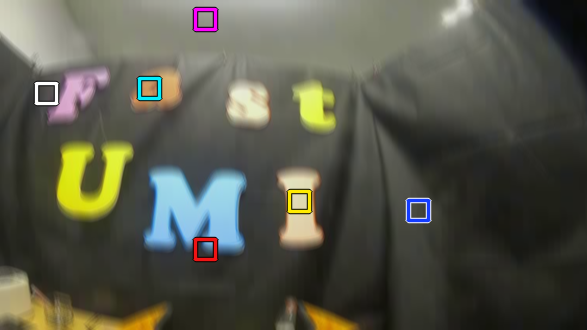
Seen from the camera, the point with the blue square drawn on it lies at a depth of 800 mm.
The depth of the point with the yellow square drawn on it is 946 mm.
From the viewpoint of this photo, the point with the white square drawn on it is 776 mm away.
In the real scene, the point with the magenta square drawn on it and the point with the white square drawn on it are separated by 1711 mm, point to point.
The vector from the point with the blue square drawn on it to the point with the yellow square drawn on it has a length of 449 mm.
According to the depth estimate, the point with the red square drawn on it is 774 mm from the camera.
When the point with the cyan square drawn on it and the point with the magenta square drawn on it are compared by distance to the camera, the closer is the point with the cyan square drawn on it.
